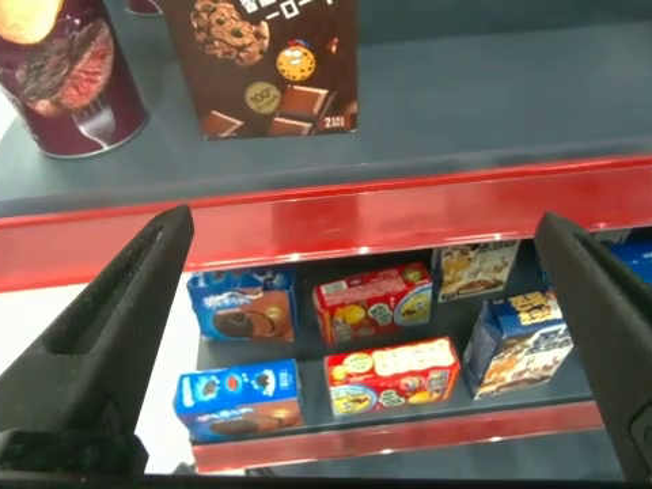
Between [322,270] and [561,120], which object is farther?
[322,270]

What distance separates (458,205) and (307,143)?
0.090 metres

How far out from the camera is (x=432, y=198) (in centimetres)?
23.8

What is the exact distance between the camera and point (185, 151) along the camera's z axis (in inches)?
9.72

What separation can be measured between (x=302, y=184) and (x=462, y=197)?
8.6cm

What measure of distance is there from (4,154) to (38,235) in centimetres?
6.8

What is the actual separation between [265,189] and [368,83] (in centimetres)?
11.0

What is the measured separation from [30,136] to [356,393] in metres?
0.380

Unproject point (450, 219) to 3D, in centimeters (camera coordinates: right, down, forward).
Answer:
(6.9, -1.4, 24.5)

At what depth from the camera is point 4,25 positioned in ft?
0.645

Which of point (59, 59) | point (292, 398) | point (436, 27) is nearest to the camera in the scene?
point (59, 59)

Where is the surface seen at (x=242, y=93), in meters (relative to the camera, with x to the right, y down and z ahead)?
(-0.043, -0.078, 0.230)

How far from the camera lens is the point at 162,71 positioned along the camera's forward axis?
303 mm

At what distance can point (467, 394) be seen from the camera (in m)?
0.537

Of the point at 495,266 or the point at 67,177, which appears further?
the point at 495,266

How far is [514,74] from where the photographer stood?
293 millimetres

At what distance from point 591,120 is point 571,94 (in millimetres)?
27

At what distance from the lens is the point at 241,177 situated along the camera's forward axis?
232mm

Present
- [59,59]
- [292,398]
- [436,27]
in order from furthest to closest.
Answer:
[292,398] → [436,27] → [59,59]

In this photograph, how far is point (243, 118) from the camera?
0.241m

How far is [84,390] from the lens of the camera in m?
0.072

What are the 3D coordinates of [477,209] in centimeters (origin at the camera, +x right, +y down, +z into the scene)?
(8.3, -1.9, 24.3)

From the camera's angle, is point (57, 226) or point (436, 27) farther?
point (436, 27)
